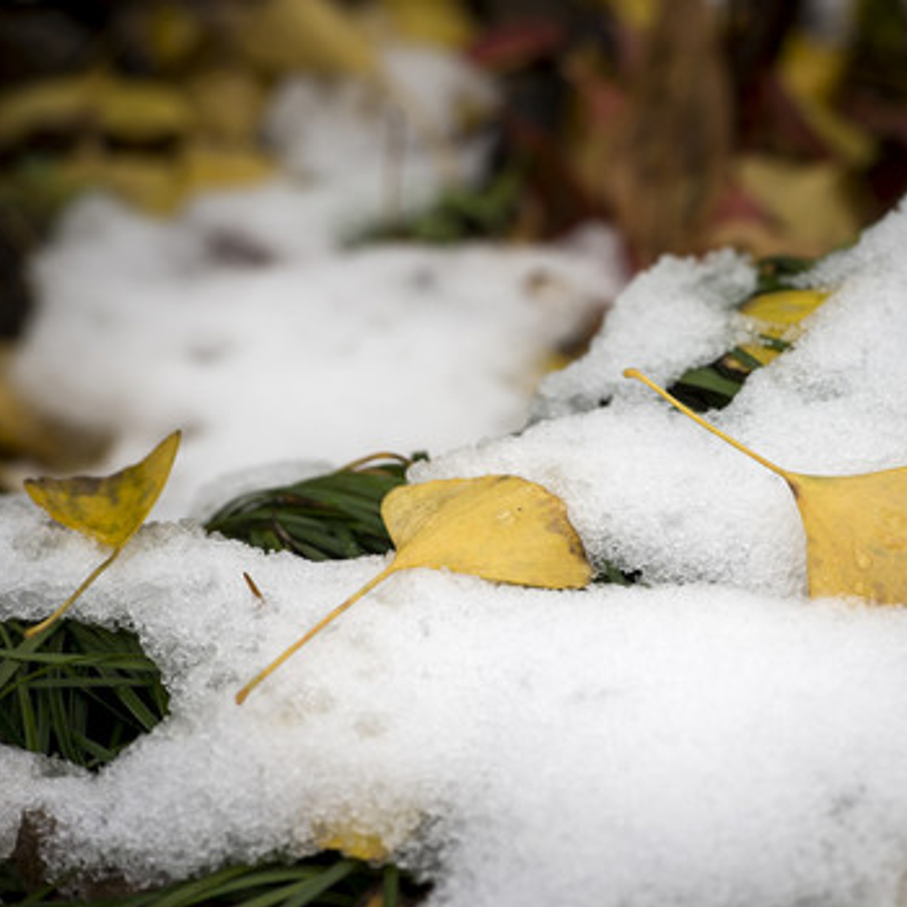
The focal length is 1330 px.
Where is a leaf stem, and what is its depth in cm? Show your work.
Pixel: (708, 426)
Endpoints: (623, 371), (791, 480)
Span in the image = √((791 − 623)² + (480 − 371)²) = 200 px
Real span ≈ 4.3 cm
Distance from the camera = focal length × real span ÷ span in the image = 1330 × 4.3 ÷ 200 = 28.6 cm
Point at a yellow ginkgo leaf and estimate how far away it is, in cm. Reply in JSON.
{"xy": [874, 524], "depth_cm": 28.7}
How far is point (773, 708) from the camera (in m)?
0.270
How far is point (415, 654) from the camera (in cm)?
28.7
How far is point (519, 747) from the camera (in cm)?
27.3
